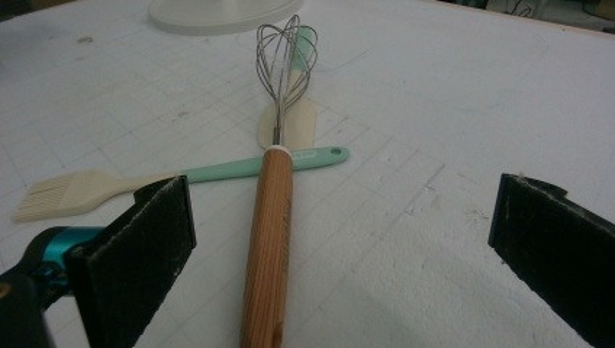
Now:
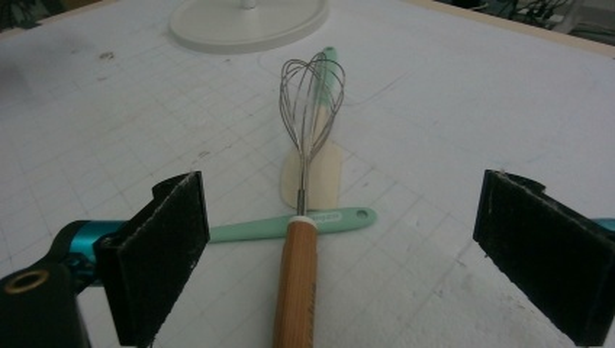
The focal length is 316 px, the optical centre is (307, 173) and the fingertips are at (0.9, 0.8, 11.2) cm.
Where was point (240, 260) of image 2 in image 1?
[218, 196]
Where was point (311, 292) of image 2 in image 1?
[286, 215]
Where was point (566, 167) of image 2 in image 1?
[524, 111]
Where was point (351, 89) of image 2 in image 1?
[326, 58]
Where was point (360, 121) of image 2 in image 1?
[334, 82]
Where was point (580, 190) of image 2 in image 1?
[537, 128]
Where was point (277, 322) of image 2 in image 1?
[253, 243]
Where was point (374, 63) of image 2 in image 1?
[347, 36]
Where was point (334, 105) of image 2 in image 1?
[308, 63]
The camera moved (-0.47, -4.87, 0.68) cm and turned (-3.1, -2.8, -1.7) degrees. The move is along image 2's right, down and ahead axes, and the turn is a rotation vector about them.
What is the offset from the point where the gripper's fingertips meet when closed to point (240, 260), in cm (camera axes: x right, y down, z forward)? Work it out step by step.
Same point in image 1: (218, 196)
Lens distortion: small
With the camera's turn undone = (218, 196) rotated by (3.1, 2.8, 1.7) degrees = (234, 176)
Parallax in y = 176 - 260 = -84 px
Pixels from centre = 176 - 173 = 3 px
Depth = (focal length * move down - pixels from centre * move ahead) / parallax = (316 * (-4.87) - 3 * 0.68) / (-84) = (-1538.92 - 2.04) / (-84) = -1540.96 / (-84) = 18.3 cm
Right of the camera = (x - centre x) * depth / focal length = (240 - 307) * 18.3 / 316 = -3.9 cm
Down from the camera = (y - centre y) * depth / focal length = (260 - 173) * 18.3 / 316 = 5.0 cm
Offset = (right, down, depth) - fingertips = (-3.9, 5.0, 18.3) - (0.9, 0.8, 11.2) = (-4.8, 4.2, 7.1) cm
Would closing now pinch that exact spot? no
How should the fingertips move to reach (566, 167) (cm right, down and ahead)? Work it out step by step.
Same point in image 1: (524, 111)
Lens distortion: small
With the camera's turn undone = (524, 111) rotated by (3.1, 2.8, 1.7) degrees = (552, 97)
Parallax in y = 97 - 167 = -70 px
Pixels from centre = 97 - 173 = -76 px
Depth = (focal length * move down - pixels from centre * move ahead) / parallax = (316 * (-4.87) - (-76) * 0.68) / (-70) = (-1538.92 - (-51.68)) / (-70) = -1487.24 / (-70) = 21.2 cm
Right of the camera ≈ 17.6 cm
Down from the camera ≈ -0.4 cm
Offset = (right, down, depth) - fingertips = (17.6, -0.4, 21.2) - (0.9, 0.8, 11.2) = (16.7, -1.2, 10.0) cm
Would closing now pinch that exact spot? no
